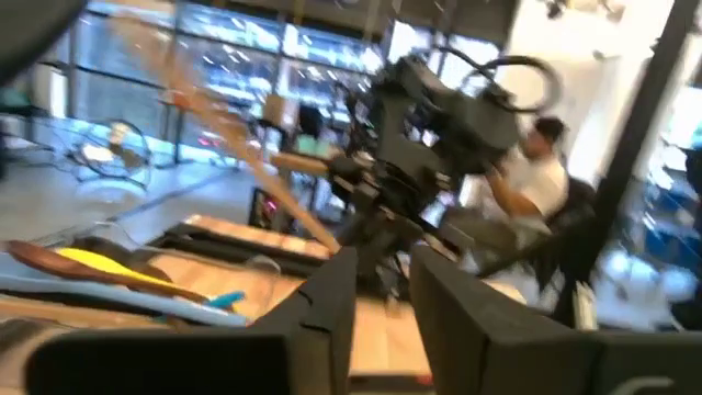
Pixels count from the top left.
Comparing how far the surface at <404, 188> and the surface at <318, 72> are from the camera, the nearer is the surface at <404, 188>.
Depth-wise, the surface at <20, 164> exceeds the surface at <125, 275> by 2.82 m.
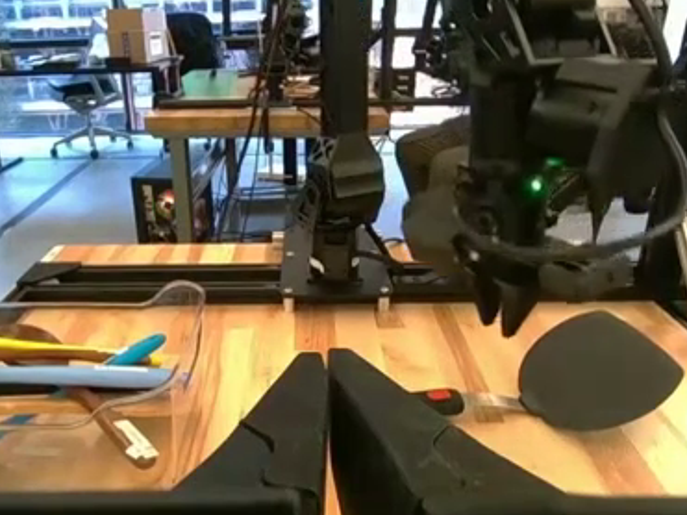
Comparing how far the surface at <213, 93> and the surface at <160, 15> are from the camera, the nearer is the surface at <213, 93>.
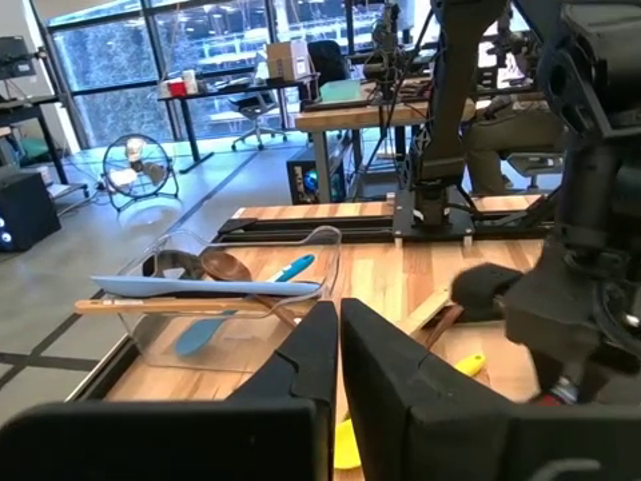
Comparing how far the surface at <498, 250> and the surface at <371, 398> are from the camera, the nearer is the surface at <371, 398>.
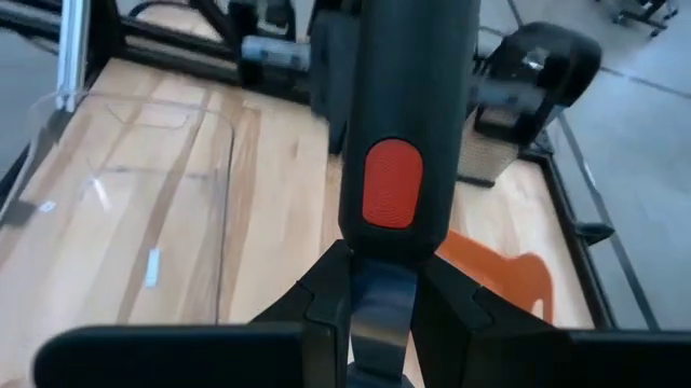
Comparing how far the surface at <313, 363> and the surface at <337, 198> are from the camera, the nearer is the surface at <313, 363>.
